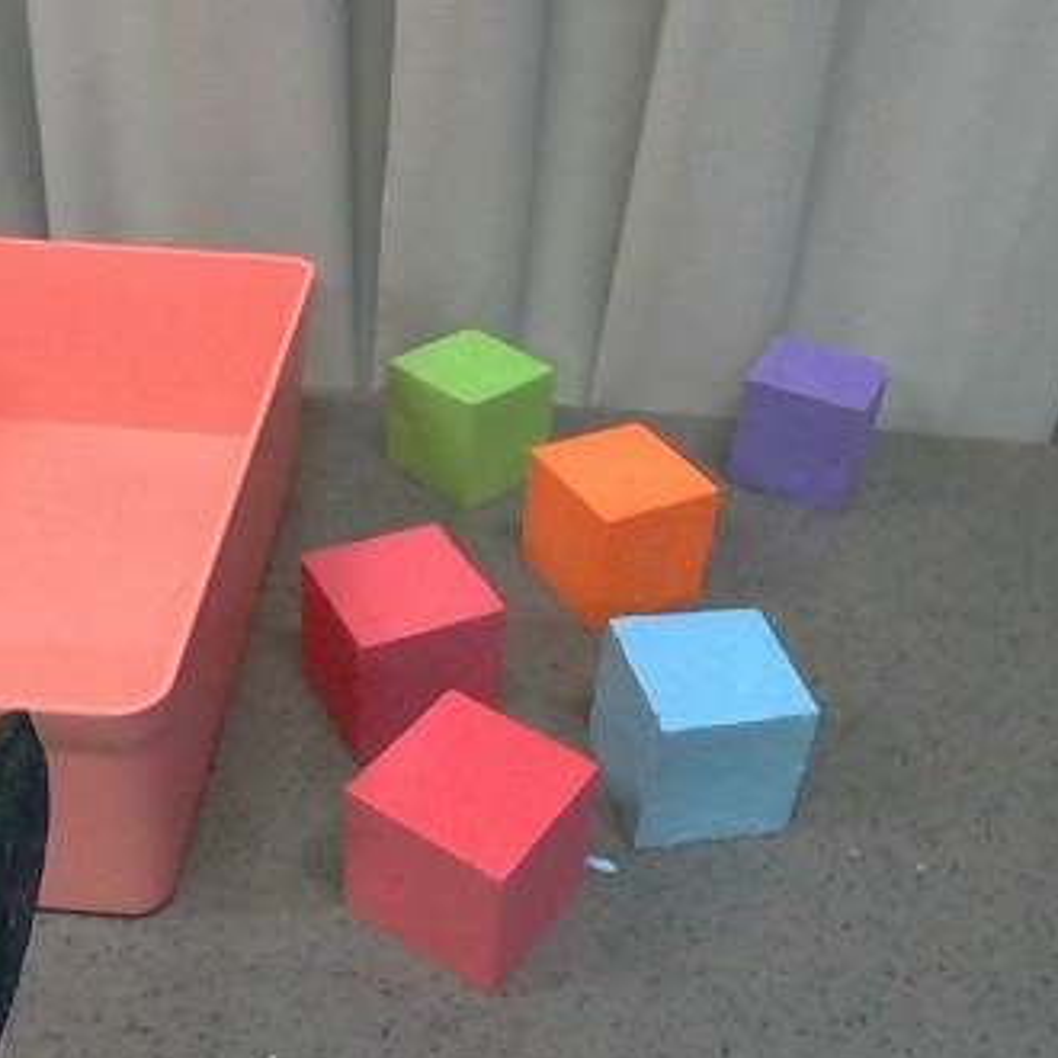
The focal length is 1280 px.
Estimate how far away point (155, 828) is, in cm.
39.8
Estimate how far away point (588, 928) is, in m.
0.429
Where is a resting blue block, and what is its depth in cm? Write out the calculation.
Location: (710, 726)
Endpoints: (705, 610), (705, 841)
Apparent span = 841 - 610 = 231 px
True span: about 8.3 cm
Distance from the camera = focal length * true span / apparent span = 1280 * 8.3 / 231 = 46.0 cm
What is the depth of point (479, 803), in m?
0.395
